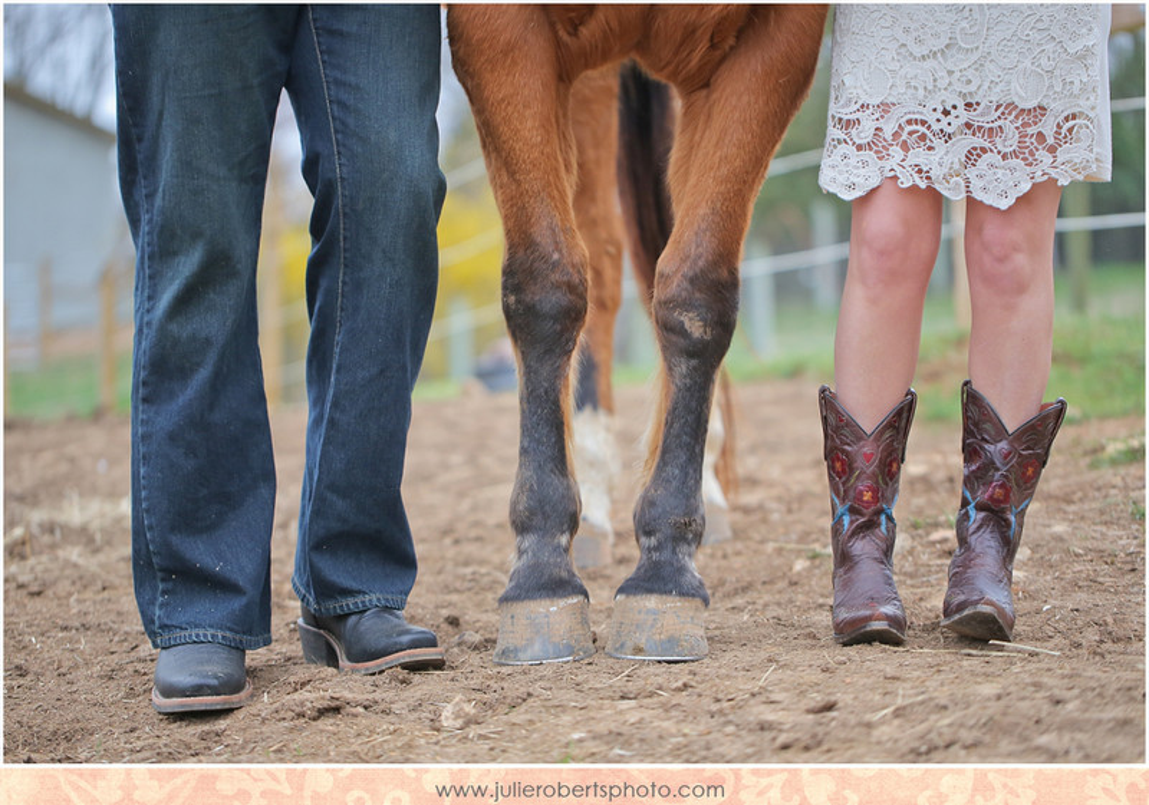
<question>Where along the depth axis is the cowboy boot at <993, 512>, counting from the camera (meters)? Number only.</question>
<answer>1.94</answer>
